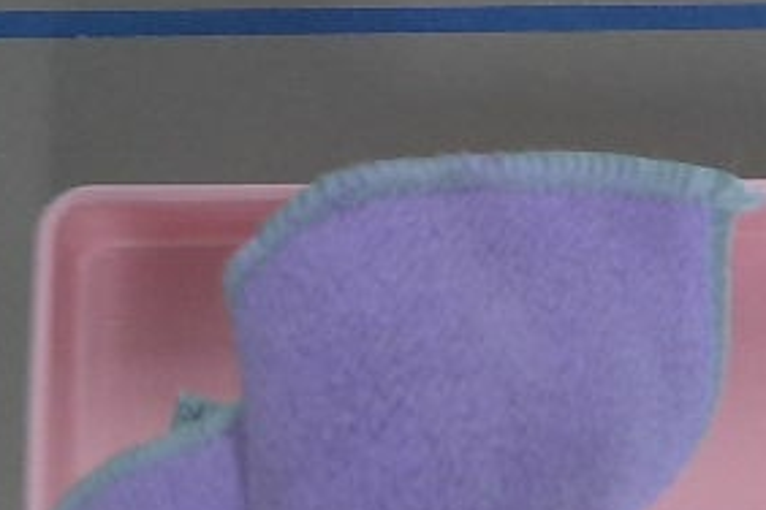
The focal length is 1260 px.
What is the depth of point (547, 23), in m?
0.489
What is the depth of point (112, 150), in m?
0.460
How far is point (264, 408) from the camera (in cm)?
19.1
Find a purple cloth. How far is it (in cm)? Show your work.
Location: (479, 337)
Endpoints: (245, 470), (677, 470)
Size in pixels = 677 - 245 = 432 px
Physical size ≈ 6.5 cm
Depth = focal length * physical size / size in pixels = 1260 * 6.5 / 432 = 19.0 cm
